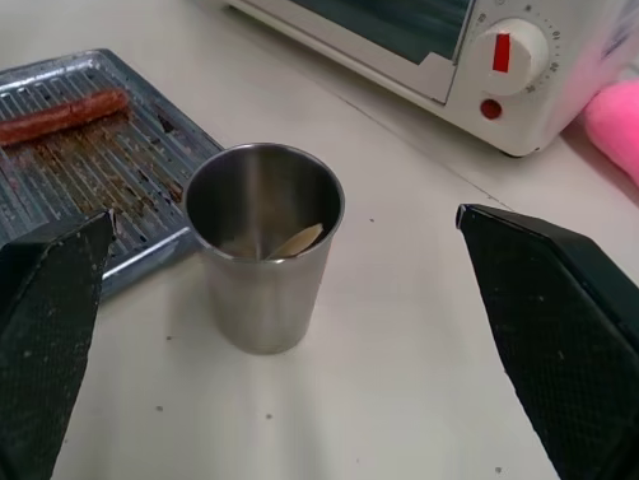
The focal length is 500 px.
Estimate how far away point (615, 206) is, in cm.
32.2
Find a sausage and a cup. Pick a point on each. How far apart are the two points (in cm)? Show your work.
Sausage: pixel (69, 115), depth ≈ 34.9 cm
Cup: pixel (256, 194), depth ≈ 24.3 cm
Gap across the image ≈ 14.3 cm
Depth gap = 34.9 − 24.3 = 10.6 cm
Total distance = √(gap across the image² + depth gap²) = √(14.3² + 10.6²) = 17.8 cm
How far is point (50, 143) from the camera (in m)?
0.348
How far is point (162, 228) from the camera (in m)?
0.300
